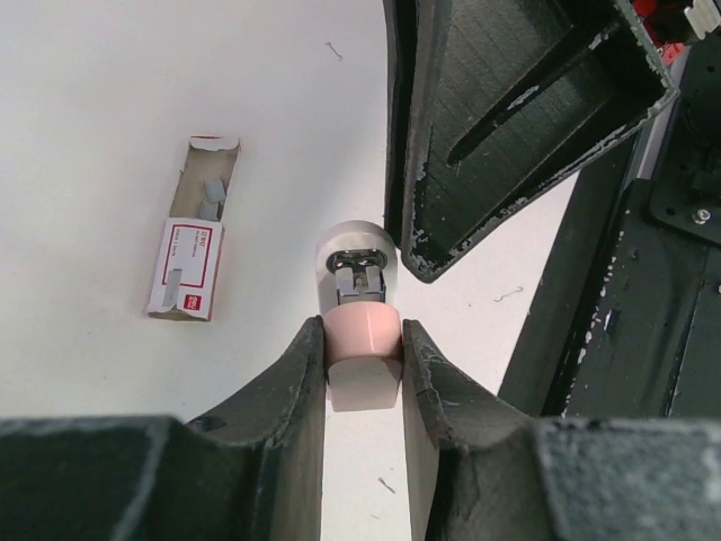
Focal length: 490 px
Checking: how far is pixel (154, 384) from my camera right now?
30.9 centimetres

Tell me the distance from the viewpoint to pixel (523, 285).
33.0 centimetres

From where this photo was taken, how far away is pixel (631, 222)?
34.1 centimetres

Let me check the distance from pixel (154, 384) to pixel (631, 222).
34.2 centimetres

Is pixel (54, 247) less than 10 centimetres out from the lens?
No

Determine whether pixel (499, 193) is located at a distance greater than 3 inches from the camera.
Yes

